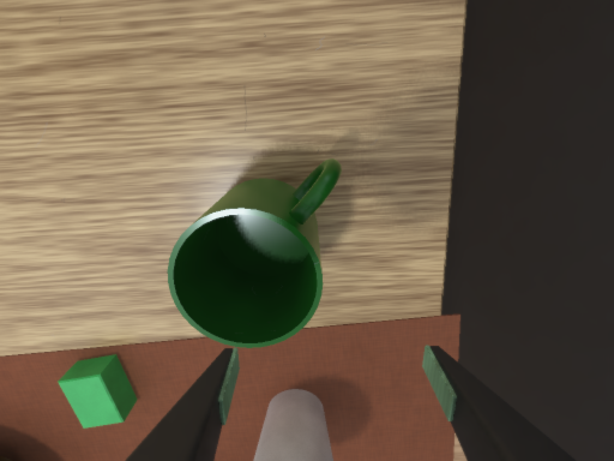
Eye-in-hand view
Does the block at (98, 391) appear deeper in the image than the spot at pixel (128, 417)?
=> Nope.
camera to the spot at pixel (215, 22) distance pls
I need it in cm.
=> 20.9
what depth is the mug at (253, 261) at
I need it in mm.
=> 257
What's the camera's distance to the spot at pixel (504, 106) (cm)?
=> 66.2
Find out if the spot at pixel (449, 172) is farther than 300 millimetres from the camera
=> Nope.
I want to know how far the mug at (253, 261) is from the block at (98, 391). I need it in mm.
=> 170
